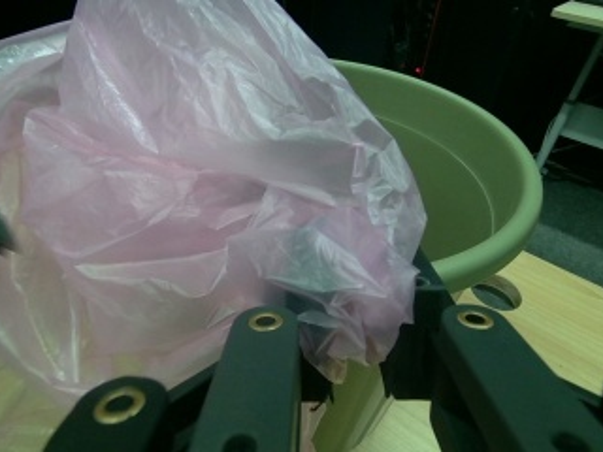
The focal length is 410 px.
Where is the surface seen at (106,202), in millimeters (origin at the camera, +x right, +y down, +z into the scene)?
(-44, -5, 93)

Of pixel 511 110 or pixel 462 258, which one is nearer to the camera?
pixel 462 258

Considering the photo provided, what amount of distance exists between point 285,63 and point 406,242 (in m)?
0.06

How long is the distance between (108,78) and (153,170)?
3.4 cm

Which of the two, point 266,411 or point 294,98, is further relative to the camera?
point 294,98

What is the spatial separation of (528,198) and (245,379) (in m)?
0.15

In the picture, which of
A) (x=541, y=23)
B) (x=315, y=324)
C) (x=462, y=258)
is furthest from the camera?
(x=541, y=23)

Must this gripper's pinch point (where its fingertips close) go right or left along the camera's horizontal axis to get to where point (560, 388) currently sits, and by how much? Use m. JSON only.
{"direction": "right", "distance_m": 0.022}

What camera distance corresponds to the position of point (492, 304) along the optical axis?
38.8 centimetres

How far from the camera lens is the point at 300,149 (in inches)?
3.79

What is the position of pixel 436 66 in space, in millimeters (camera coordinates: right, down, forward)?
(616, -727, 1845)

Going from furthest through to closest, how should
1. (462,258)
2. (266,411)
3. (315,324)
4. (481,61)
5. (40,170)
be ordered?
1. (481,61)
2. (462,258)
3. (40,170)
4. (315,324)
5. (266,411)

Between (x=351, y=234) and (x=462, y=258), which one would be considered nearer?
(x=351, y=234)

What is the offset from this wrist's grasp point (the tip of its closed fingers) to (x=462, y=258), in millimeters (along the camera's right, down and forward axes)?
(40, 4, 19)

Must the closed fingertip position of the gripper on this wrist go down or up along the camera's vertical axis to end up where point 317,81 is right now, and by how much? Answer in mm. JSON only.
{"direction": "up", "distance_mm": 44}

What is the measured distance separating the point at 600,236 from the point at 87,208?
191.4 centimetres

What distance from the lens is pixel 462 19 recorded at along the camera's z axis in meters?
1.60

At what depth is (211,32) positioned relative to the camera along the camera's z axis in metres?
0.11

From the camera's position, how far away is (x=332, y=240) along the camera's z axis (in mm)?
84

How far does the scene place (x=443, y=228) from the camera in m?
0.26

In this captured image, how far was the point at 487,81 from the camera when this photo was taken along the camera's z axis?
1.53 meters

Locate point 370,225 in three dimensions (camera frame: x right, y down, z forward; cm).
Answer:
(1.5, 0.0, 8.8)

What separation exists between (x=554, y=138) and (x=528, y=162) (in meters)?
1.80

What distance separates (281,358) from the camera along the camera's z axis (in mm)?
61

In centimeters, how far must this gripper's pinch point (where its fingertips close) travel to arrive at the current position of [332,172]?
2.6

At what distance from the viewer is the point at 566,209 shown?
169.5cm
